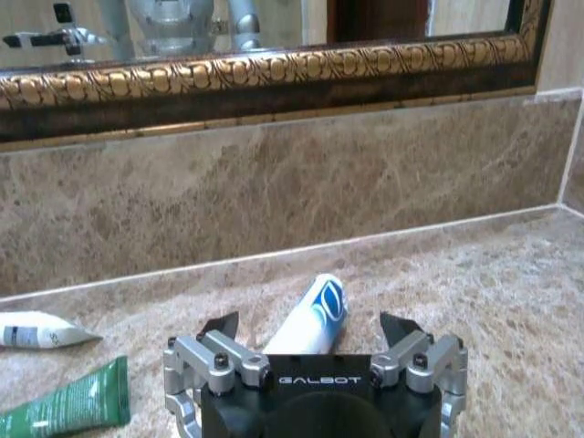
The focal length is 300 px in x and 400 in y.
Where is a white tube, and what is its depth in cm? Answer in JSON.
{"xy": [310, 316], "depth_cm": 22.8}
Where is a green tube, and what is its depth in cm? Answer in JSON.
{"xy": [68, 401], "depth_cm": 20.5}
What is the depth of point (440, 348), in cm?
13.6
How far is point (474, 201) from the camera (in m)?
0.406
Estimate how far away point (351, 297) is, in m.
0.308
